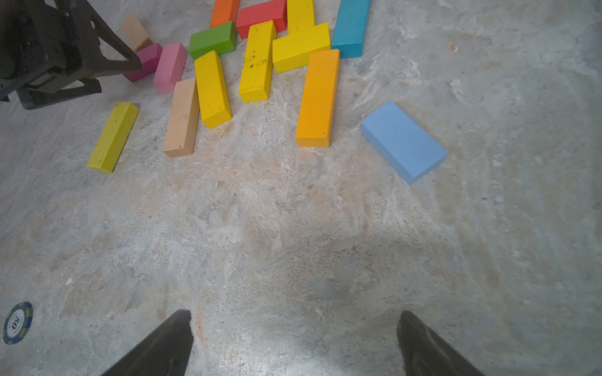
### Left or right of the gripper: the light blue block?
right

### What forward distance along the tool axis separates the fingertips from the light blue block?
10.0 centimeters

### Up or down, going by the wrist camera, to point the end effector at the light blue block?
up

